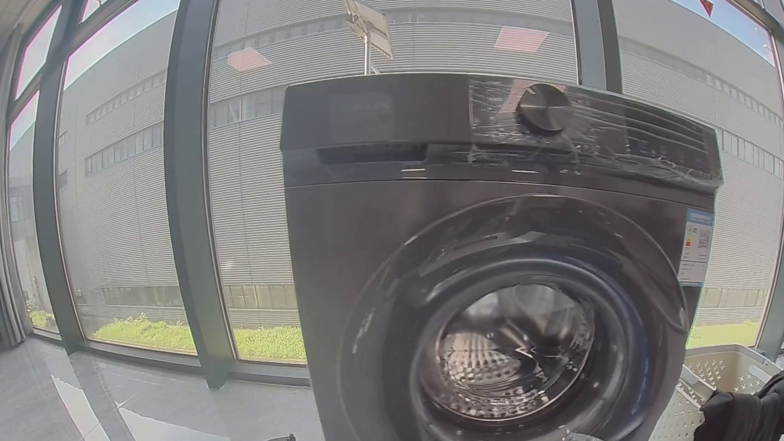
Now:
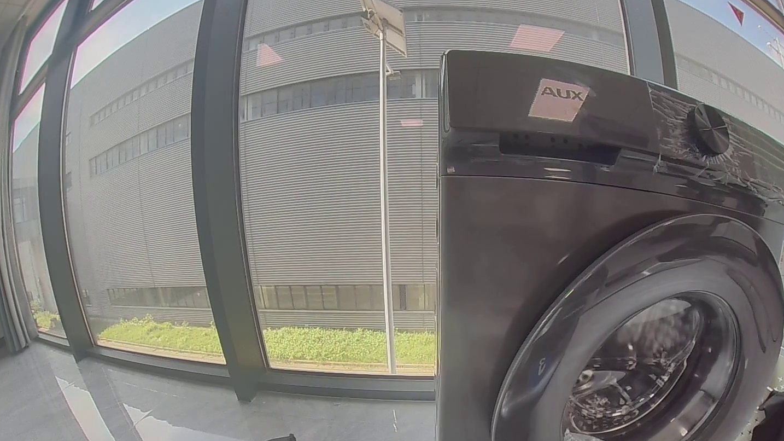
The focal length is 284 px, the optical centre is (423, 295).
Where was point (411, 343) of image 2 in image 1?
hidden
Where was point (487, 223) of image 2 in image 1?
[320, 225]
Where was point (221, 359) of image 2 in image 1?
[194, 351]
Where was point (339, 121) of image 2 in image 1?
hidden
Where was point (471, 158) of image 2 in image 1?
[305, 174]
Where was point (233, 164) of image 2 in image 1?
[203, 171]
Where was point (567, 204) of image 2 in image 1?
[386, 204]
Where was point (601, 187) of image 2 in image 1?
[418, 186]
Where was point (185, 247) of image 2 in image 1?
[163, 247]
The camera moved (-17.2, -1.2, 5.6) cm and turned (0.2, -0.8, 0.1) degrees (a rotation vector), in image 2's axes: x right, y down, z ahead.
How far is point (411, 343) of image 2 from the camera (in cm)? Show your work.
Same point in image 1: hidden, so can't triangulate
Depth ≈ 103.3 cm
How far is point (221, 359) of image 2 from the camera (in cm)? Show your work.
Same point in image 1: (194, 351)
Lens distortion: too large to triangulate
Depth ≈ 111.3 cm
